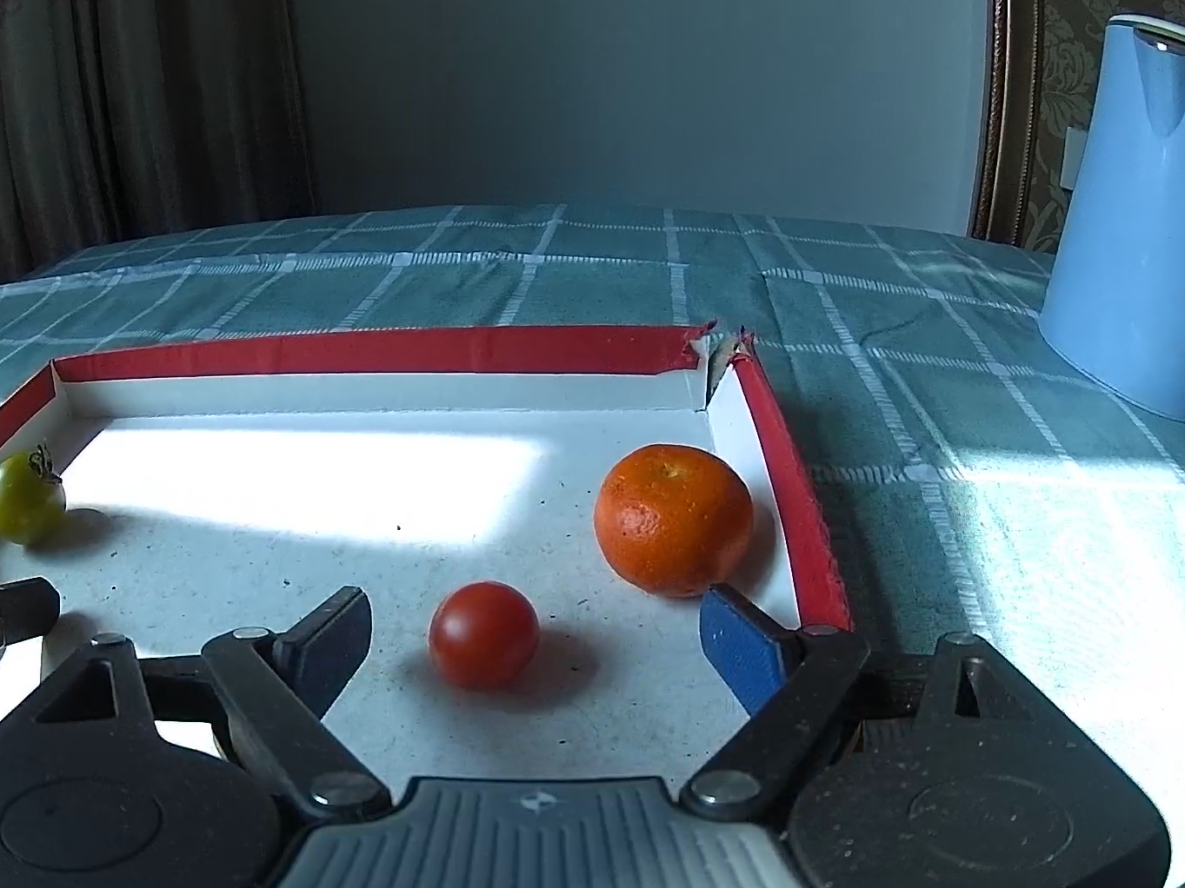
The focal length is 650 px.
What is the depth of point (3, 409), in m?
0.227
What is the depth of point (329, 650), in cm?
10.6
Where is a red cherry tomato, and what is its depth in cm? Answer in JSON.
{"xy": [482, 637], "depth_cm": 14.7}
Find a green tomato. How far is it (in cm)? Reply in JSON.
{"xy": [23, 492], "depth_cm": 18.3}
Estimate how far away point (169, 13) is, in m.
0.834
